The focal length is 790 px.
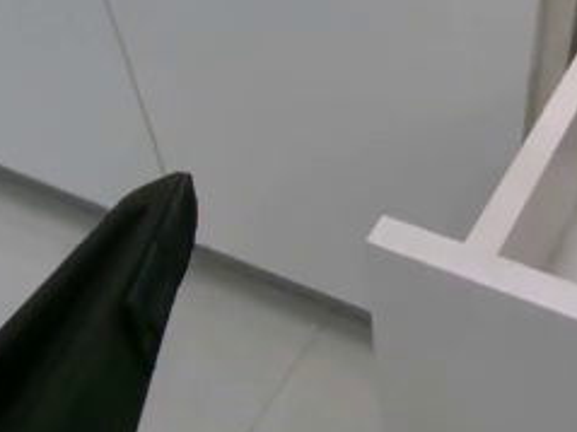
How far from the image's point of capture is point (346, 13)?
57.1 cm

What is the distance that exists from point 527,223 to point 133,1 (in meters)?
0.415

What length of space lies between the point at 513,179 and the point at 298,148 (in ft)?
1.014

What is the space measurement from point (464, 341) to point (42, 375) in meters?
0.284

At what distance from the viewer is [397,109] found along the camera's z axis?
23.74 inches

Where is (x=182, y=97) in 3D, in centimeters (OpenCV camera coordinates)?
(-9.0, -10.5, 74.1)

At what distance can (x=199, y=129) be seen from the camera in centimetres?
75.6

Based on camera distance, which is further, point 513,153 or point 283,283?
point 283,283

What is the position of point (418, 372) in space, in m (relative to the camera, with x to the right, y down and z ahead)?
(0.066, 0.080, 0.393)

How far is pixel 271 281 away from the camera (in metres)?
0.948

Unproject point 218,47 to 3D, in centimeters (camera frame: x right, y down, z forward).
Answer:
(-5.3, -13.7, 67.1)

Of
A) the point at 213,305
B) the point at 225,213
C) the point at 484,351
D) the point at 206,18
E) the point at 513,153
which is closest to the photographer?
the point at 484,351

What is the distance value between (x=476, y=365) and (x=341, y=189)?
356 millimetres

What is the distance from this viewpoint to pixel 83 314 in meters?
0.101

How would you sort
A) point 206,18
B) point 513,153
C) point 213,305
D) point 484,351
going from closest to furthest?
point 484,351
point 513,153
point 206,18
point 213,305

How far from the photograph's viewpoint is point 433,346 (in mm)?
368

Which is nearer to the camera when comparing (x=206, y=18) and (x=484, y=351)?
(x=484, y=351)

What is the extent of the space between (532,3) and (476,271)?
0.779 ft

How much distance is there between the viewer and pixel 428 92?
0.575 meters

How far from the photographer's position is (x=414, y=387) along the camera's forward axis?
40.5cm

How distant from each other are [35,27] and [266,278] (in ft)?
1.175

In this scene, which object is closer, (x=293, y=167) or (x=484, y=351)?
(x=484, y=351)

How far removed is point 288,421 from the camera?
0.833 metres
